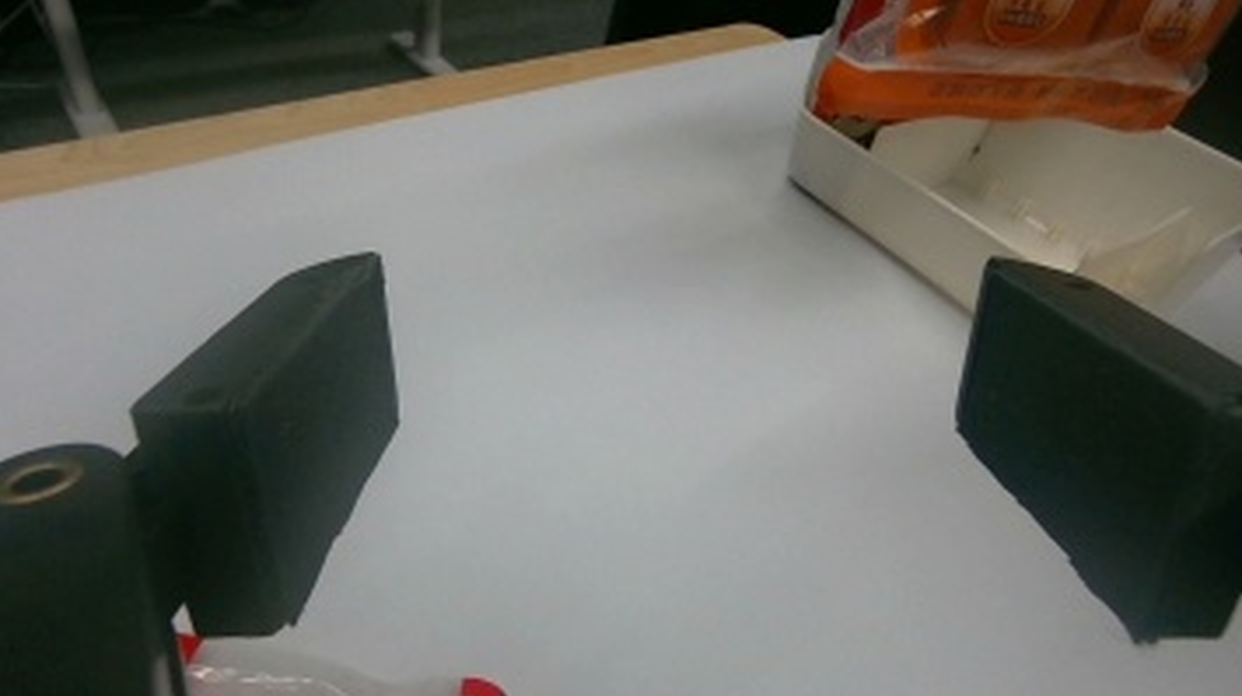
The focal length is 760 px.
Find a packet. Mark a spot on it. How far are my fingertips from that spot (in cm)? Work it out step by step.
Where the fingertips would meet: pixel (662, 303), depth ≈ 10.8 cm
Packet: pixel (1019, 15), depth ≈ 30.1 cm
Ahead = object depth - fingertip depth = 30.1 - 10.8 = 19.3 cm
Right of the fingertips ≈ 15.1 cm
Down from the fingertips ≈ -12.3 cm
Straight-line distance = √(ahead² + right² + down²) = √(19.3² + 15.1² + (-12.3)²) = 27.4 cm
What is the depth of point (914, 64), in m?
0.313
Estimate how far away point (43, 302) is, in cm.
30.4
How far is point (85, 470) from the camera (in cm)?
6.4
